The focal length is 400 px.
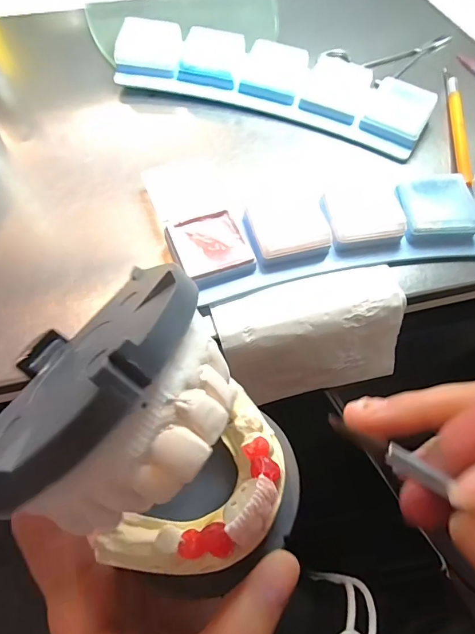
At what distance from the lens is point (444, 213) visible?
0.235 metres

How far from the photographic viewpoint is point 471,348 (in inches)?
33.01

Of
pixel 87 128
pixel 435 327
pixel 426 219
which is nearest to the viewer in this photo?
pixel 426 219

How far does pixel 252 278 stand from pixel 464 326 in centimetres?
77.6

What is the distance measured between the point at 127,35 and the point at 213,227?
17.9 cm

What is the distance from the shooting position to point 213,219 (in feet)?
0.766

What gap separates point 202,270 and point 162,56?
18.4 centimetres

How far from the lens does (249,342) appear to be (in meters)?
0.217

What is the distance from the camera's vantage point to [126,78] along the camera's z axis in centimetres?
29.9

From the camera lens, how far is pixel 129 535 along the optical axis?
12.3cm

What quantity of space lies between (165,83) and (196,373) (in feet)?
0.936

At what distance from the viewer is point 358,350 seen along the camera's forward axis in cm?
24.1

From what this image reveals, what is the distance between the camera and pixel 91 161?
0.886ft

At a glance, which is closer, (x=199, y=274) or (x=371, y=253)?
(x=199, y=274)

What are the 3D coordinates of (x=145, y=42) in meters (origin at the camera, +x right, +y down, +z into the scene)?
(-0.066, -0.197, 0.298)

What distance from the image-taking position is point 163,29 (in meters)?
0.305

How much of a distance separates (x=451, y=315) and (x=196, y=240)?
793mm

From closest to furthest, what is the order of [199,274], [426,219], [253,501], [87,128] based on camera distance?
[253,501] → [199,274] → [426,219] → [87,128]

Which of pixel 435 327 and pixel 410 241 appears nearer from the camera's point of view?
pixel 410 241

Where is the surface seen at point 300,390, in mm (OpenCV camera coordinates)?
(42, 49, 263)

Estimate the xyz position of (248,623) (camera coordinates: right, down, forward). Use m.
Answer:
(0.003, 0.090, 0.114)

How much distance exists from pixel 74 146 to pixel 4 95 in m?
0.133

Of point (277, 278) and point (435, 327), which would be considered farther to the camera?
point (435, 327)
